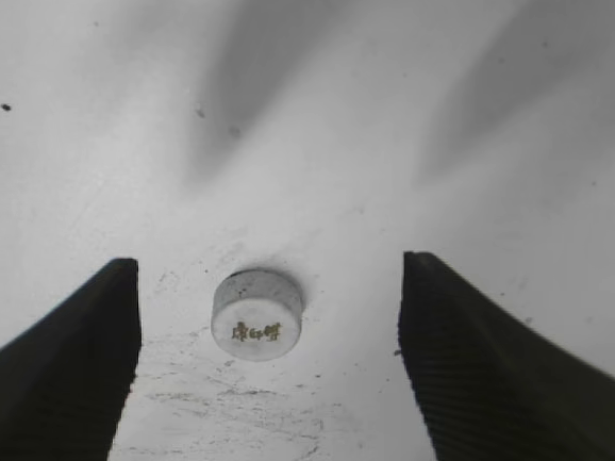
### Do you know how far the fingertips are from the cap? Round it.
0.04 m

